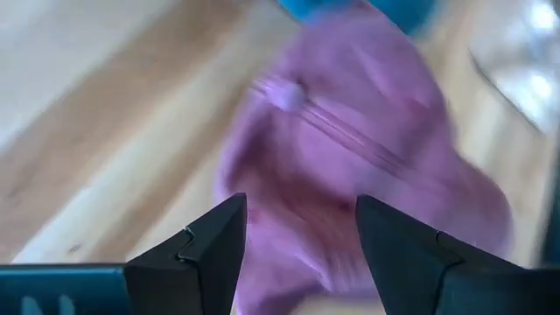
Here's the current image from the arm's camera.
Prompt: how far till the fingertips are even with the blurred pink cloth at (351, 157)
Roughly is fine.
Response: 55 millimetres from the fingertips.

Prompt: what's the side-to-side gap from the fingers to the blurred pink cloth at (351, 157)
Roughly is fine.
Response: It comes to 29 millimetres right.

